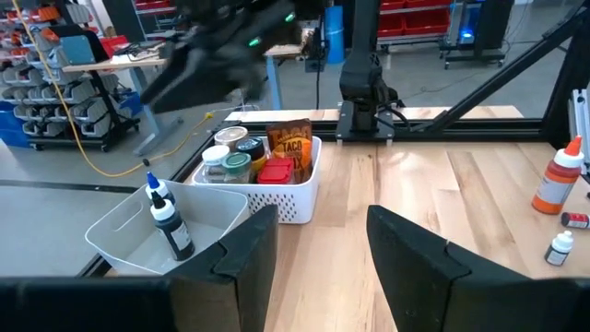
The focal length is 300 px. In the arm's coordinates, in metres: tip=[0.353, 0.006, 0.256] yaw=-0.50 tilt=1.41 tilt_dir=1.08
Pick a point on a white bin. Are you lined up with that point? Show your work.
White bin: pixel (276, 188)
Spot straight below the gripper: below the image
Gap right in the image ~ -0.055 m
Gap up in the image ~ 0.276 m
Image right, in the arm's axes = (cos(yaw), sin(yaw)) = (cos(-0.50), sin(-0.50)) = (0.878, -0.479)
Image up, in the arm's axes = (-sin(yaw), cos(yaw)) = (0.479, 0.878)
Move = gap right * image right + gap up * image up = -0.055 * (0.878, -0.479) + 0.276 * (0.479, 0.878) = (0.084, 0.269) m
Target = tip + move = (0.353, 0.006) + (0.084, 0.269) = (0.437, 0.275) m
Length of the move = sqrt(0.084**2 + 0.269**2) = 0.282 m
Lined up (within 0.02 m)? 0.282 >= 0.02, so no
